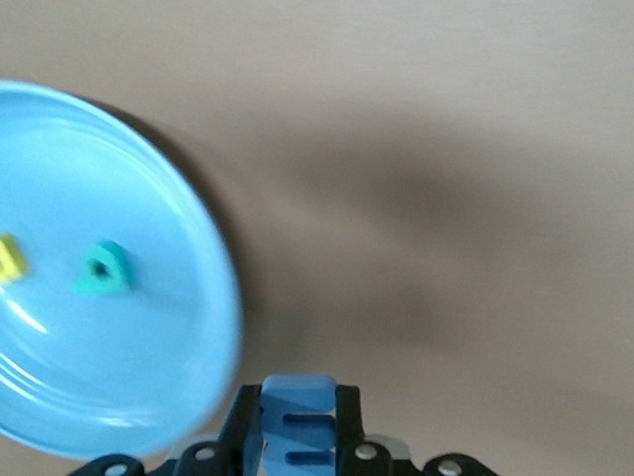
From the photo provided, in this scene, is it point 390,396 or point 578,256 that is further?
point 390,396

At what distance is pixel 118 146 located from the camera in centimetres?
22.5

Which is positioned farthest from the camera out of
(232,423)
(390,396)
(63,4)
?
(390,396)

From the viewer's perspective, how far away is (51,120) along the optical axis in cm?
22.8

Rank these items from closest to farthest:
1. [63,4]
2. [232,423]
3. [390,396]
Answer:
[232,423] → [63,4] → [390,396]

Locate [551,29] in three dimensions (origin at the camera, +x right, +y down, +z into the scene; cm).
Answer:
(9.1, -8.1, 18.5)

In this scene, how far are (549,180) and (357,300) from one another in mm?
102

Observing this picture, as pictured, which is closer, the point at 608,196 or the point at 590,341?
the point at 608,196

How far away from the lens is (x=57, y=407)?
0.910ft

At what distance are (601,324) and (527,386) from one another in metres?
0.046

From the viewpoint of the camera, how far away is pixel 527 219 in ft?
0.691

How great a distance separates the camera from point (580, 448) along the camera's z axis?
24.2cm

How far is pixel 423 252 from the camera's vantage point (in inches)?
8.82

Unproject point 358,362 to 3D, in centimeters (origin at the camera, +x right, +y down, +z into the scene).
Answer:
(2.1, 6.3, 24.9)

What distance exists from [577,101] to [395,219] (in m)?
0.088

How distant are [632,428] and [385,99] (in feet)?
0.646

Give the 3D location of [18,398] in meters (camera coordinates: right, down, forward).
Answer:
(-0.167, 0.090, 0.278)

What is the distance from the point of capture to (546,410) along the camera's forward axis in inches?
9.40

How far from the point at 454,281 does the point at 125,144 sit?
163 millimetres

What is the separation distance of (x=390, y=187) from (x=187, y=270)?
0.104 meters

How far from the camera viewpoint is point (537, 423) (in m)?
0.242

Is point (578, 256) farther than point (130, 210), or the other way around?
point (130, 210)

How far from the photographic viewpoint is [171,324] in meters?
0.251
